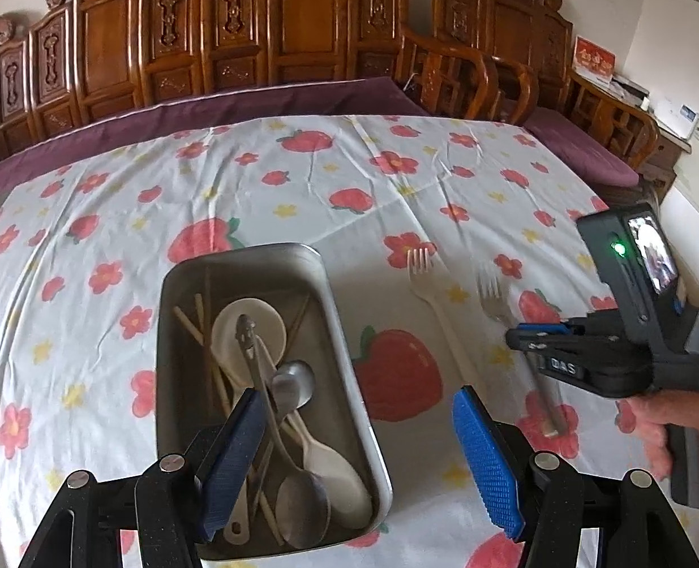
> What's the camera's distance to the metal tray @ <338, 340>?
About 0.228m.
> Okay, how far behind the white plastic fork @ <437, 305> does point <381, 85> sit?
About 0.715m.
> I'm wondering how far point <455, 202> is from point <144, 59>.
About 1.132m.
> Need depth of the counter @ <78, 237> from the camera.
About 0.336m.
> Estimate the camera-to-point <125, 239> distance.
About 0.336m.
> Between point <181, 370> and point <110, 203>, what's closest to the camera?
Point <181, 370>.
